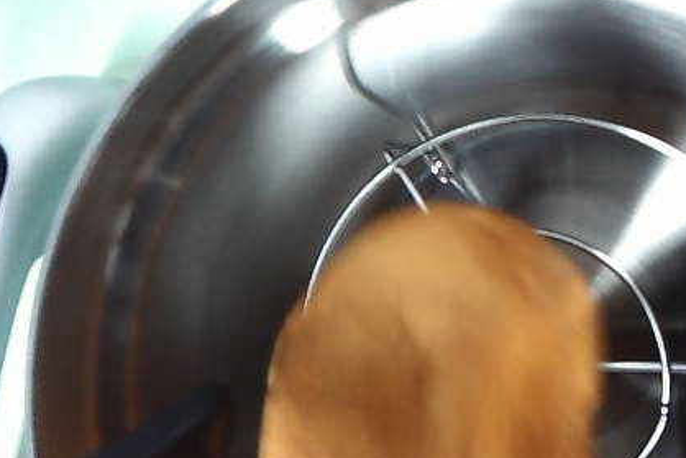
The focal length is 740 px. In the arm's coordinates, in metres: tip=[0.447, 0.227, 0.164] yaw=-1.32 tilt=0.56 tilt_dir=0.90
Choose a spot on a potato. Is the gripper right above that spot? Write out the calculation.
Potato: at (425, 419)
Going straight down, the gripper lands at: (459, 405)
Offset right in the picture ~ 0.000 m
Offset up in the picture ~ 0.000 m
Picture right, in the arm's axes = (cos(yaw), sin(yaw)) = (cos(-1.32), sin(-1.32)) = (0.248, -0.969)
Picture up, in the arm's axes = (-sin(yaw), cos(yaw)) = (0.969, 0.248)
Move = offset right * picture right + offset up * picture up = 0.000 * (0.248, -0.969) + 0.000 * (0.969, 0.248) = (0.000, 0.000) m
New position = tip + move = (0.447, 0.227) + (0.000, 0.000) = (0.447, 0.227) m
Distance to move = sqrt(0.000**2 + 0.000**2) = 0.000 m
Lined up (within 0.02 m)? 0.000 < 0.02, so yes
